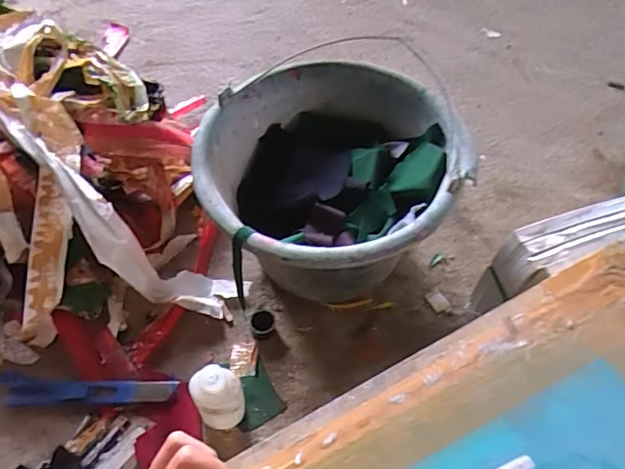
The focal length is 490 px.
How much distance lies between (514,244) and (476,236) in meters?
0.175

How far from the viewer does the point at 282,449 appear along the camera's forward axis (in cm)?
33.7

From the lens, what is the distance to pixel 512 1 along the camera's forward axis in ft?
2.994

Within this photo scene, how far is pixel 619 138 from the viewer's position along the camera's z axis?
2.208ft

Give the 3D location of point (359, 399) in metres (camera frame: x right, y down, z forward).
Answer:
(0.032, 0.113, 0.336)

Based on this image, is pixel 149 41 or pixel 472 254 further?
pixel 149 41

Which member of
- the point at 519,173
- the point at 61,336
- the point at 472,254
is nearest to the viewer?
the point at 61,336

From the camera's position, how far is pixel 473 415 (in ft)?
1.017

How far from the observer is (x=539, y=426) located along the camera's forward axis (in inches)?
11.60

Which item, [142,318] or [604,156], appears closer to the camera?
[142,318]

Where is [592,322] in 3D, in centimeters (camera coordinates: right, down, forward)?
(18.0, 5.6, 31.2)

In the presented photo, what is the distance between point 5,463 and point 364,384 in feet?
1.059

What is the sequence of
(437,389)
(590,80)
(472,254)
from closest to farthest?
(437,389), (472,254), (590,80)

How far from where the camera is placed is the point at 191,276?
506 mm

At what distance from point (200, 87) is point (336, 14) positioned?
0.289 meters

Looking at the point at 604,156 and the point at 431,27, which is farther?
the point at 431,27

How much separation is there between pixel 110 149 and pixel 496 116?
520 millimetres

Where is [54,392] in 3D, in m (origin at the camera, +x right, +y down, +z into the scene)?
(-0.235, 0.144, 0.448)

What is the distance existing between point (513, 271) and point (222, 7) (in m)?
0.685

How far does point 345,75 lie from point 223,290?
262mm

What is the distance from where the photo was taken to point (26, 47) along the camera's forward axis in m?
0.477

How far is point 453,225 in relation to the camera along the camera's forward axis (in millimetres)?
579

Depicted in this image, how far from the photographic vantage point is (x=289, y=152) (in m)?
0.518
